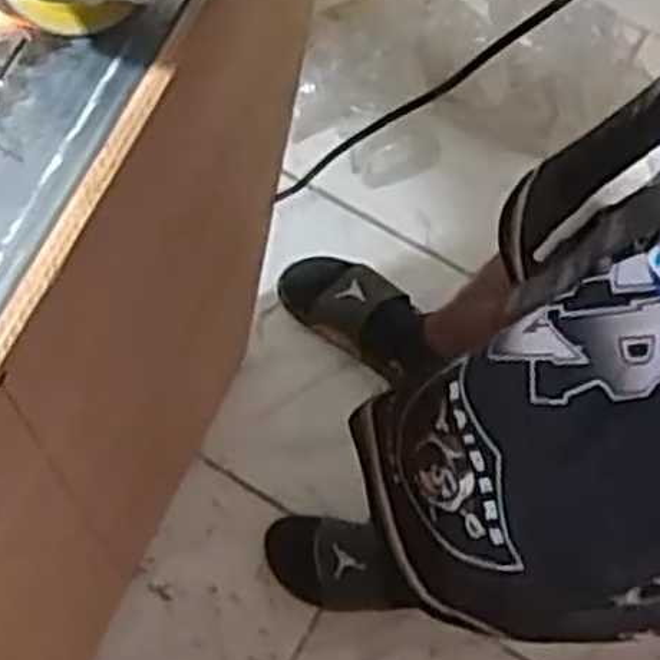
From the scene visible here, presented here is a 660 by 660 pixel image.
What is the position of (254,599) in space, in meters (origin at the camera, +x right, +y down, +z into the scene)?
(-0.089, 0.310, 1.132)

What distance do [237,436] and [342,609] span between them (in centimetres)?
22.9

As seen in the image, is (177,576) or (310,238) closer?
(177,576)

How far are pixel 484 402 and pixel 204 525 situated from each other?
2.125 feet

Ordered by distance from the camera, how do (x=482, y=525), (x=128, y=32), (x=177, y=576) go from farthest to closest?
1. (x=177, y=576)
2. (x=482, y=525)
3. (x=128, y=32)

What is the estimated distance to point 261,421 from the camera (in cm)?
118.6

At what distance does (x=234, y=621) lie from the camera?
112.4 cm

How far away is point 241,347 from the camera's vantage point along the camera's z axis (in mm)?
1261

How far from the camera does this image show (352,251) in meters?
1.27

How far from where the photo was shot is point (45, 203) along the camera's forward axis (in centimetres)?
35.1

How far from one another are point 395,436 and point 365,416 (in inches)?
2.49

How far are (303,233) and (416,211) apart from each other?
155 mm

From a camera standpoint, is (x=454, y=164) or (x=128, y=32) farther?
(x=454, y=164)

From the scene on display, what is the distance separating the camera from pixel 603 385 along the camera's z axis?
480mm

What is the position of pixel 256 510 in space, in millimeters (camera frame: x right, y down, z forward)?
(-89, 211, 1150)

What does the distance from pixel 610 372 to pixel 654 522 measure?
0.225 ft

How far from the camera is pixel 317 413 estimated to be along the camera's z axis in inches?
47.12

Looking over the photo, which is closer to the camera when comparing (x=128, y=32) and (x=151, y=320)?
(x=128, y=32)

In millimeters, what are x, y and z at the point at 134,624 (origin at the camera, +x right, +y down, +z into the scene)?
(-225, 338, 1100)

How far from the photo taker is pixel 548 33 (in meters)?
1.28

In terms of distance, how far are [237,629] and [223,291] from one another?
16.01 inches

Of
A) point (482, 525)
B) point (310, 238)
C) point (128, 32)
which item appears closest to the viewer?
point (128, 32)

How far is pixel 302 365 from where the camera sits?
1223mm
